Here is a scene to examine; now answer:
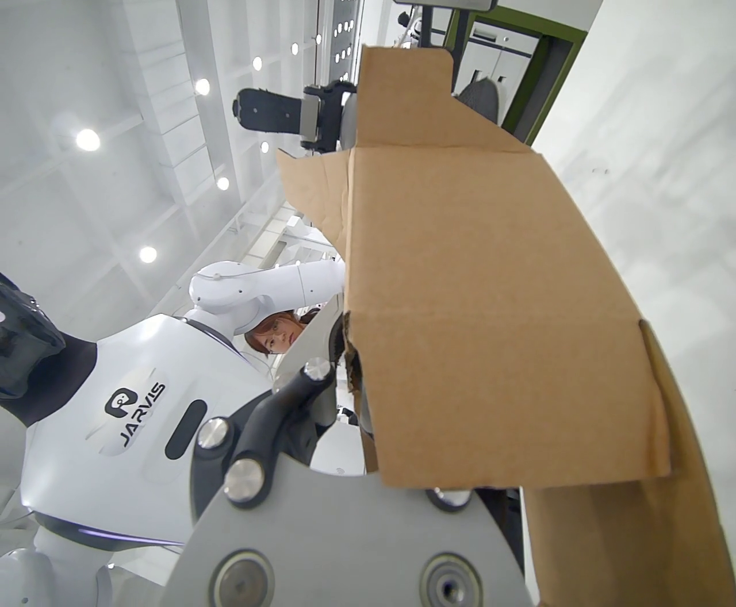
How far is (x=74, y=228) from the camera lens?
3053mm

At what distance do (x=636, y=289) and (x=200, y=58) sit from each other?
18.090ft

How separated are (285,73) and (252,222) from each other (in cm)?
290.9

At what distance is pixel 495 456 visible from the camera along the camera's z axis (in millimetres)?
56

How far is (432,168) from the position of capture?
105 mm

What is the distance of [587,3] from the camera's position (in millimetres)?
571

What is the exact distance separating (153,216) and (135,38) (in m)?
2.237

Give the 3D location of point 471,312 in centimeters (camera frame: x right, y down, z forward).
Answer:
(2.9, 0.7, 7.3)

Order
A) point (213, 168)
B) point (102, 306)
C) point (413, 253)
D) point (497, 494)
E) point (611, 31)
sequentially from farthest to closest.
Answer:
point (213, 168) > point (102, 306) > point (611, 31) > point (413, 253) > point (497, 494)

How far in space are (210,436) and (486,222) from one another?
104 millimetres

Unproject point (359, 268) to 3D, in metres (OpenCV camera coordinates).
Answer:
(-0.002, -0.005, 0.079)

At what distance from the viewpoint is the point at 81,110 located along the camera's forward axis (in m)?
2.840

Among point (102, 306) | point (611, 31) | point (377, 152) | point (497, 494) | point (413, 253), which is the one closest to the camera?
point (497, 494)

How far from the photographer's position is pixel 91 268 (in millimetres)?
3306

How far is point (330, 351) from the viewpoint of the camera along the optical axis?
9.2 cm

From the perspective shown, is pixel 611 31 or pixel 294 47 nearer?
pixel 611 31

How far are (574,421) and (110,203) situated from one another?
4904 mm

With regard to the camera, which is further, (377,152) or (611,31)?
(611,31)

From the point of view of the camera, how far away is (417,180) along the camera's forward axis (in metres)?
0.101

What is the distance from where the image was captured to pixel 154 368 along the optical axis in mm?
323

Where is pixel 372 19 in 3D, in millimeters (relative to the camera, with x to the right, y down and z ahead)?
(152, -4758, 4647)

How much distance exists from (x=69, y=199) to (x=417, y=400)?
463.8 cm

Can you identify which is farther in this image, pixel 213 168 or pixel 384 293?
pixel 213 168
